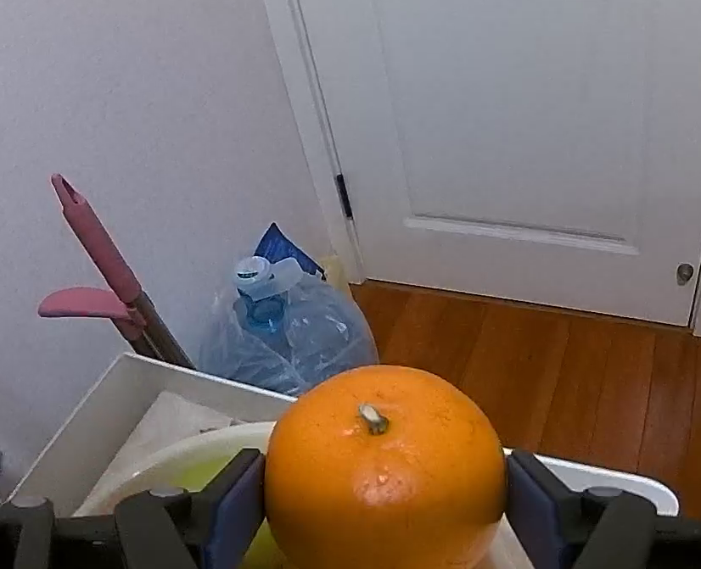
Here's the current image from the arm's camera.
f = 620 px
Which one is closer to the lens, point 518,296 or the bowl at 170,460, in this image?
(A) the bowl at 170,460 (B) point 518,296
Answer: A
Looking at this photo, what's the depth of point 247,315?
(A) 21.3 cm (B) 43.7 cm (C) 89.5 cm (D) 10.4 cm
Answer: C
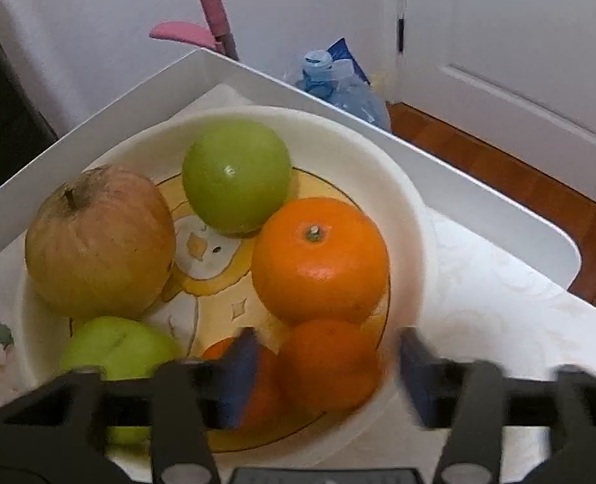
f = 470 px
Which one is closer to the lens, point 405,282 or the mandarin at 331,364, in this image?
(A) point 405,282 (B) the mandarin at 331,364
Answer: B
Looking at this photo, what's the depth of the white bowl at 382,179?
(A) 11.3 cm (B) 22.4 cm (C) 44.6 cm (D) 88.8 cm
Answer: B
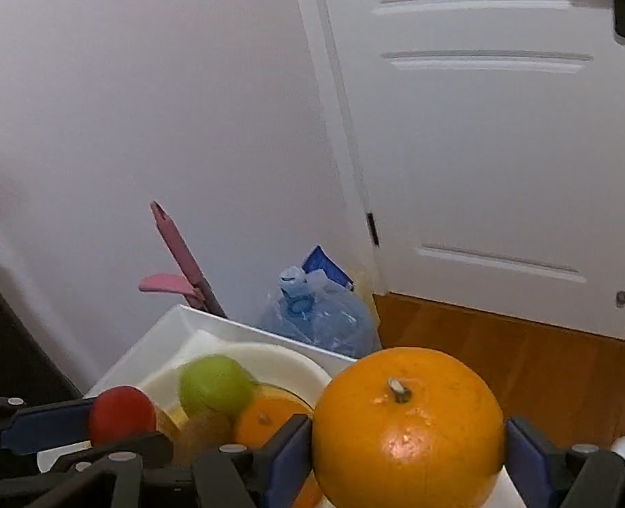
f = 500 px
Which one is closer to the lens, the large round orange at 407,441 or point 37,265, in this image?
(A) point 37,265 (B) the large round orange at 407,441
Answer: B
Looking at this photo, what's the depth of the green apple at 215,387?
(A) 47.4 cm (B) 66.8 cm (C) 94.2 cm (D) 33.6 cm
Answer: D
